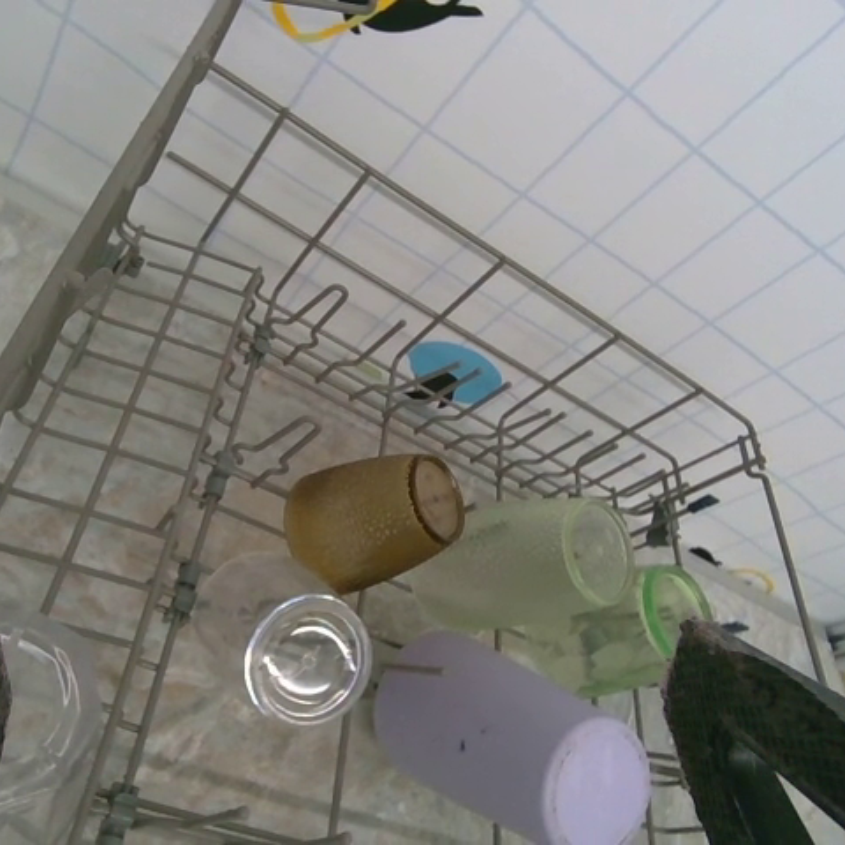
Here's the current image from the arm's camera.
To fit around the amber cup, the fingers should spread 2.6 in.
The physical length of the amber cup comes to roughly 3.8 in.
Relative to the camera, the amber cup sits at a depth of 14.2 in.
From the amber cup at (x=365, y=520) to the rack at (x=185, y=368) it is 7.4 in.
